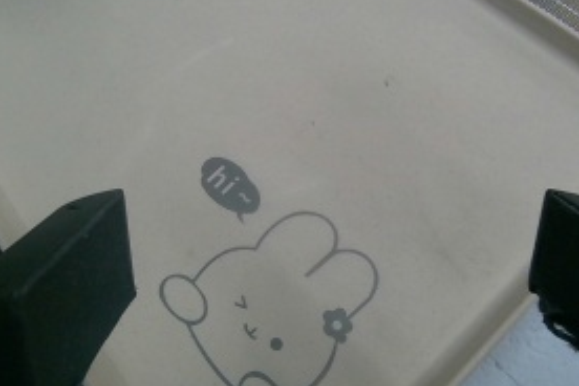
Calling sorted(objects, key=lambda o: o.y) on pixel coordinates with y pointing down, which is first, the small dark speech bubble at pixel column 229, row 185 or the line-drawn rabbit at pixel column 269, row 328?
Answer:
the small dark speech bubble
Reading the photo row by row from the top, which of the line-drawn rabbit at pixel column 269, row 328 or the small dark speech bubble at pixel column 229, row 185 would you reach first?
Answer:
the small dark speech bubble
